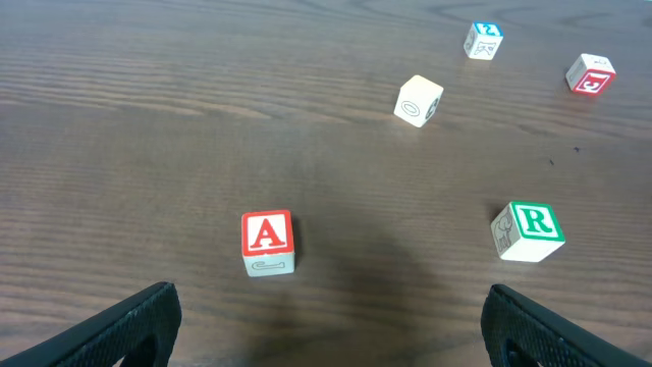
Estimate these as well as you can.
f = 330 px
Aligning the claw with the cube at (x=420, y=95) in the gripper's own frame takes 8.1 centimetres to the right and 1.5 centimetres up.
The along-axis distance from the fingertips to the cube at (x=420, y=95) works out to 22.5 centimetres.
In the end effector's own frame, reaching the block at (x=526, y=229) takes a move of 12.9 centimetres to the right, 4.8 centimetres down and 10.8 centimetres forward.
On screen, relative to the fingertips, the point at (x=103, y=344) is lower.
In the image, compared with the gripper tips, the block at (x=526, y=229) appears higher.
